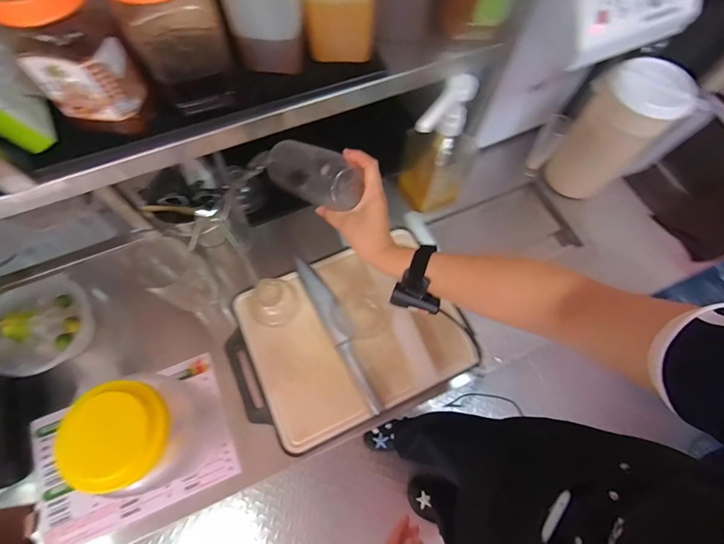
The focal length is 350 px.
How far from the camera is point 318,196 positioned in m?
0.508

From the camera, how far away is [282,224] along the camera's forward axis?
884mm

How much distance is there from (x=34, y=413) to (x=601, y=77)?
45.30 inches

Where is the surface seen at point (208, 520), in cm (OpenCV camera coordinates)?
(-52.0, 84.4, 116.5)

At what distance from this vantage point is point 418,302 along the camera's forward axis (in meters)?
0.493

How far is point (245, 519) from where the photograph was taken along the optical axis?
1.165 m

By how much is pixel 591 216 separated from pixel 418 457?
918 millimetres

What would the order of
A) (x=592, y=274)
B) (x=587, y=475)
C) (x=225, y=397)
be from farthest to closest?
(x=592, y=274) > (x=225, y=397) > (x=587, y=475)

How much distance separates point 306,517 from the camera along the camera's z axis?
118.9 centimetres

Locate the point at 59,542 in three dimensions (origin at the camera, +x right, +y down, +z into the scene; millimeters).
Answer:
(-455, 407, 516)

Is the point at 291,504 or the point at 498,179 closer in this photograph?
the point at 498,179

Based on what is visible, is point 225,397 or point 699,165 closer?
point 225,397

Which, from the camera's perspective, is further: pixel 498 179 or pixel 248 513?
pixel 248 513

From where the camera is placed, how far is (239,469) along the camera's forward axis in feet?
1.803

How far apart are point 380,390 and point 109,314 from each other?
0.639m

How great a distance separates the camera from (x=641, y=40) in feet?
1.725

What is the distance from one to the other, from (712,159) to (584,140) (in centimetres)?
52.1

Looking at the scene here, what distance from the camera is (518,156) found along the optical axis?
0.798 m

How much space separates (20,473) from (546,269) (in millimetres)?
821

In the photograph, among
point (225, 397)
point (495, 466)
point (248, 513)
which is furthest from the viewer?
point (248, 513)

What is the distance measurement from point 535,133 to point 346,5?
0.517 m

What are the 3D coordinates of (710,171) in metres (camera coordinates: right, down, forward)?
(0.897, -0.256, 0.913)

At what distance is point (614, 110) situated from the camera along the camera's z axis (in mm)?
585
